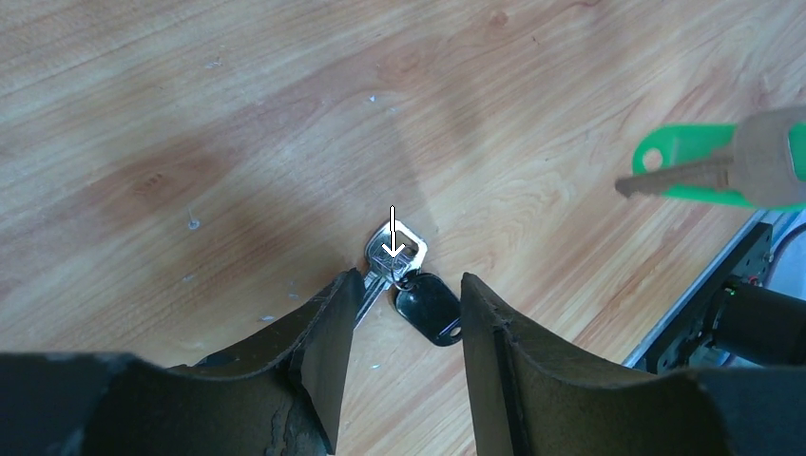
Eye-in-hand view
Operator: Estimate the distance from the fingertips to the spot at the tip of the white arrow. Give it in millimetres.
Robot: It measures 14 millimeters.
